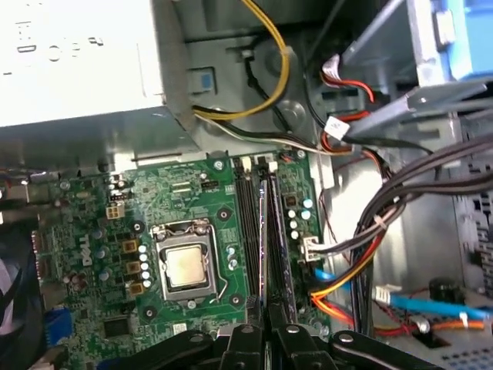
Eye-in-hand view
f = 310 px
What's the actual width across the CPU socket in centimeters? Number only. Answer: 4.9
I'm wondering how far the motherboard near 151,250 is from the CPU socket near 186,243. In centimeters, please. Number only. Answer: 3.1
